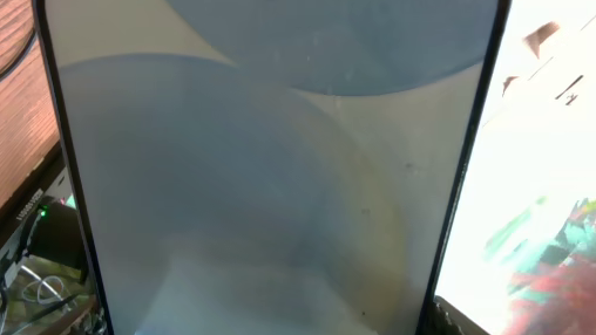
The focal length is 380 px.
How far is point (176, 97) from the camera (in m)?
0.069
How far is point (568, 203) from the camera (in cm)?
100.7
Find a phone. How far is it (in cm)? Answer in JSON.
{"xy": [270, 93], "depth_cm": 6.8}
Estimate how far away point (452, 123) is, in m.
0.068
